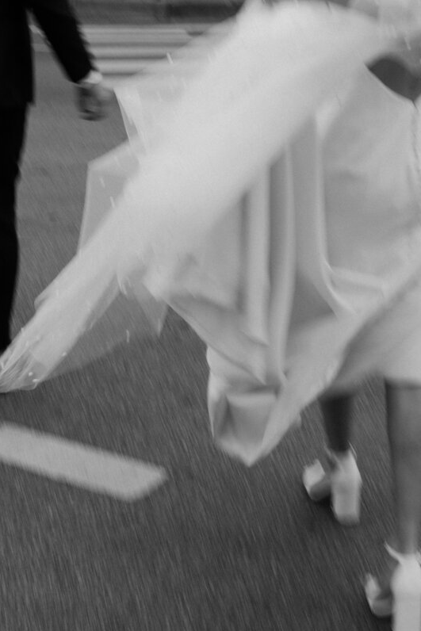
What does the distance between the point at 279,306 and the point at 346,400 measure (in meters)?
0.64

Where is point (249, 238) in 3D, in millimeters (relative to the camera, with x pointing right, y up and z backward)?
(80, 159, -2528)

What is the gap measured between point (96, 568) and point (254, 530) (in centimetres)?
45

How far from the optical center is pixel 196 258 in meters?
2.52

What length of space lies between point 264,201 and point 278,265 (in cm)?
14

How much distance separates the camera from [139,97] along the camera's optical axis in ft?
9.03

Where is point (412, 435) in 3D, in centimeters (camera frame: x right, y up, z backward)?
(45, -27, -275)

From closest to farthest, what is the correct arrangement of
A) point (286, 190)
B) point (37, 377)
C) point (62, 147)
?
point (286, 190)
point (37, 377)
point (62, 147)

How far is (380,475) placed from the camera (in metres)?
3.58

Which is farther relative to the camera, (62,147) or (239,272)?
(62,147)

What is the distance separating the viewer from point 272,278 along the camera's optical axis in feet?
8.49

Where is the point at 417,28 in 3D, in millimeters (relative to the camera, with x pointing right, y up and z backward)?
(415, 575, -2446)

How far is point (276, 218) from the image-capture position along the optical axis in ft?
8.39

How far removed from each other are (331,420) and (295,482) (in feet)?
1.36

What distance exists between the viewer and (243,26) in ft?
8.63

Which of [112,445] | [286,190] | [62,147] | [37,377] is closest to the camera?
[286,190]

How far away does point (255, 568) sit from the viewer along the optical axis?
10.1ft

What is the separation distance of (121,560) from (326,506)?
0.62 m

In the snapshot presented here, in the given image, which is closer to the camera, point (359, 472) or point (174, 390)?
point (359, 472)

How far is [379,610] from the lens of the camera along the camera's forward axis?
2.84 meters

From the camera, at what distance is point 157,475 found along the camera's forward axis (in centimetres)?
356

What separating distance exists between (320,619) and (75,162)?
522 centimetres

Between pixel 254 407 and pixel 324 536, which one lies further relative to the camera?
pixel 324 536
